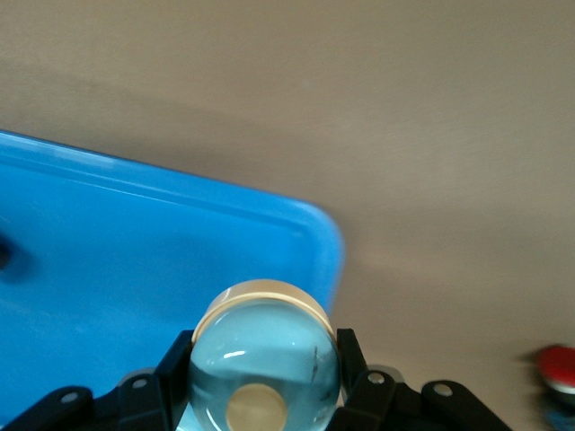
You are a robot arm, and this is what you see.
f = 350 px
How much farther the pale blue domed bell @ (266, 346) is than point (143, 406) from the camera: 2.2 cm.
From where the picture was taken, point (190, 391) is about 12.6 cm away.
A string stretched from the pale blue domed bell @ (266, 346) to point (216, 322) would measure 2.2 cm.
Of point (216, 322) and point (289, 126), the one farther from the camera is point (289, 126).
The distance between the lens and point (541, 188) is 25.6 cm.
The estimated depth of point (393, 30) from the camera is 22.9 cm.
From the viewpoint of this photo, point (77, 352) is 25.5 cm away.
